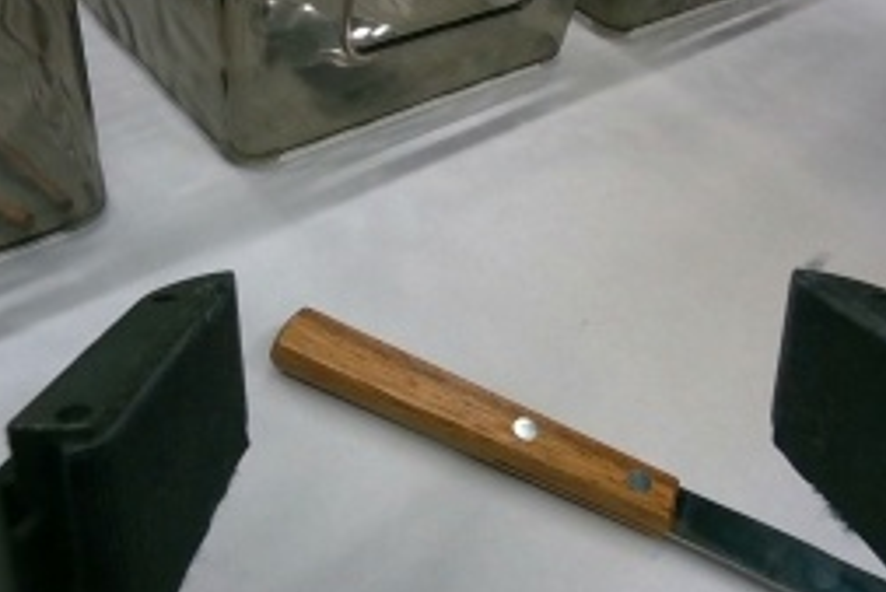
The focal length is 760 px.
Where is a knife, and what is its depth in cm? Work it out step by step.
Location: (334, 359)
Opposite edges: (655, 534), (678, 483)
Span in the image = √((678 - 655)² + (534 - 483)²) = 56 px
True span ≈ 1.2 cm
Depth = focal length × true span / span in the image = 760 × 1.2 / 56 = 16.3 cm
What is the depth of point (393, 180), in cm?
24.0
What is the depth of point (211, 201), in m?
0.219
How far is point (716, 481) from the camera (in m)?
0.183
